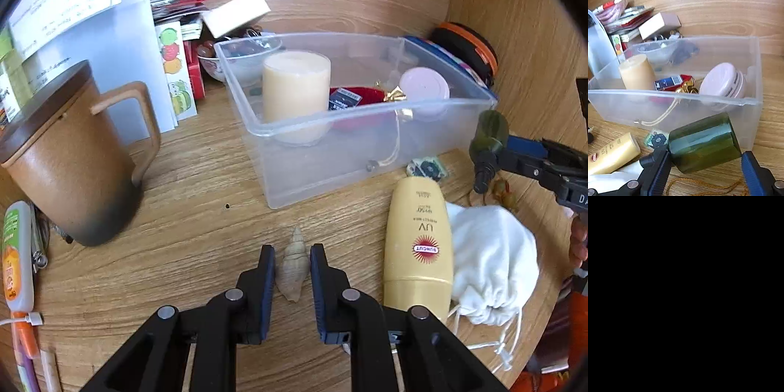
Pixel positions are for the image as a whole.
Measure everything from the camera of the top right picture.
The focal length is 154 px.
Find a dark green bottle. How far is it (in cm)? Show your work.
Position in the image: (705, 143)
Endpoints: (695, 121), (710, 167)
Size in pixels = √((710 - 695)² + (167 - 121)²) = 48 px
Real size ≈ 3.9 cm
Distance = focal length · real size / size in pixels = 154 · 3.9 / 48 = 12.5 cm
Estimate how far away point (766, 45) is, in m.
0.313
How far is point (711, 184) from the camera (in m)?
0.150
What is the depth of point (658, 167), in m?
0.094
